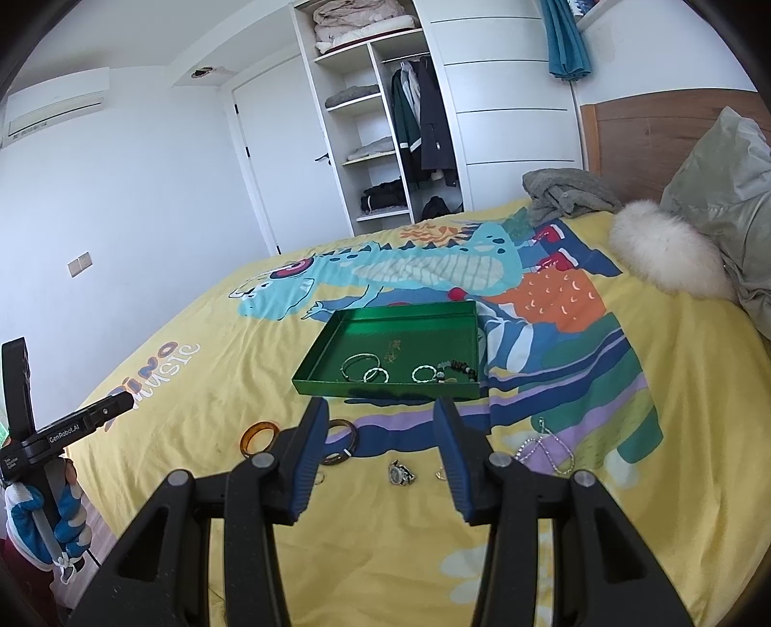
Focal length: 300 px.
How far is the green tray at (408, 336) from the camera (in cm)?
54.4
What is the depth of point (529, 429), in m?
0.318
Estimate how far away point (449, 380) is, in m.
0.436
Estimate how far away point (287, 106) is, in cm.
186.7
